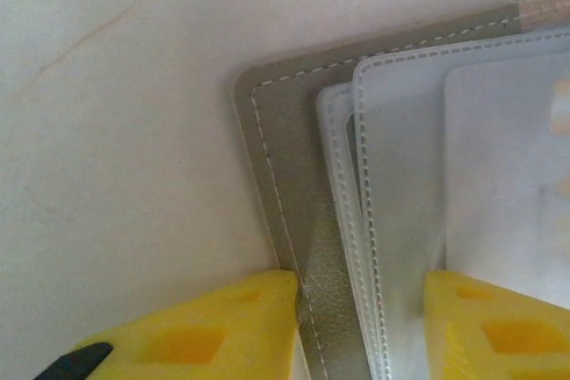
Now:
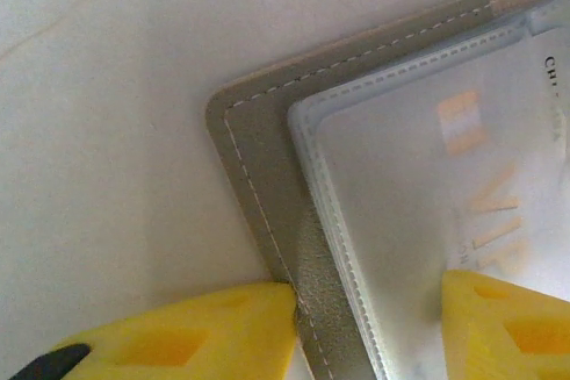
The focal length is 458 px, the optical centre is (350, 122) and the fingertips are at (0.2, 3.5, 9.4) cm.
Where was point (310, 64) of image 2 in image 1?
[340, 53]
